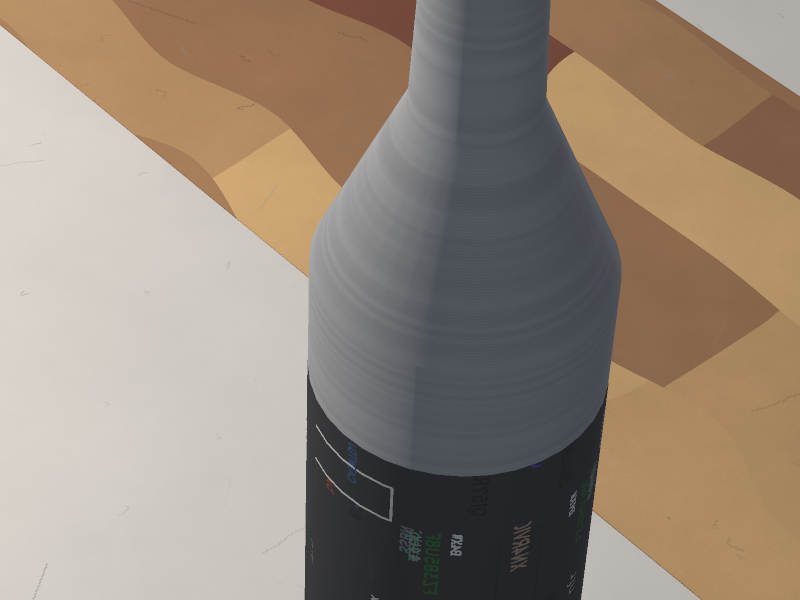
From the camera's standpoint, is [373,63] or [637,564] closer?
[637,564]

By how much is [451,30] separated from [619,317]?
0.330 m

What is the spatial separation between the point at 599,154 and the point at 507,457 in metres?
0.330

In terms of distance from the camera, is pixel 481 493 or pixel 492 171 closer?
pixel 492 171

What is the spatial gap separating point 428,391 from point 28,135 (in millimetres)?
367

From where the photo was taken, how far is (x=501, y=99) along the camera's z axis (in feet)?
1.924

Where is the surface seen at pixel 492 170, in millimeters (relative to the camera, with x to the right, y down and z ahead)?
(21, -29, 597)

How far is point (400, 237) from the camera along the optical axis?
60.8cm

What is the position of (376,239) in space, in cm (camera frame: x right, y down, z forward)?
(-0.5, -1.4, 61.3)

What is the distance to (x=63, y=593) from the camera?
801 millimetres

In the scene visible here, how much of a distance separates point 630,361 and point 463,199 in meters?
0.289

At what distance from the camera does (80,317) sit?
34.86 inches

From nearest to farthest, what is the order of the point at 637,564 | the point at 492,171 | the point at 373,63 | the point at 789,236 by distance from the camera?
the point at 492,171, the point at 637,564, the point at 789,236, the point at 373,63

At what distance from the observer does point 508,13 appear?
57.1 centimetres

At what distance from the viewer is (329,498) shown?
2.203 ft

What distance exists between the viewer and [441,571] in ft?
2.183

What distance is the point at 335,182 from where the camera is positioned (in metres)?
0.937

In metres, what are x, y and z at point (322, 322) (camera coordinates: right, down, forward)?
(-0.019, 0.005, 0.634)

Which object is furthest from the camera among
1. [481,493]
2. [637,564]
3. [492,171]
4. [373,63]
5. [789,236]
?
[373,63]

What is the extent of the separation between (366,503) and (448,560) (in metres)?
0.025

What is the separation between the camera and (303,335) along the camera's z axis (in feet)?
2.896

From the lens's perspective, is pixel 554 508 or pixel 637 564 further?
pixel 637 564

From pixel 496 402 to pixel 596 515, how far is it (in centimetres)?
21.6
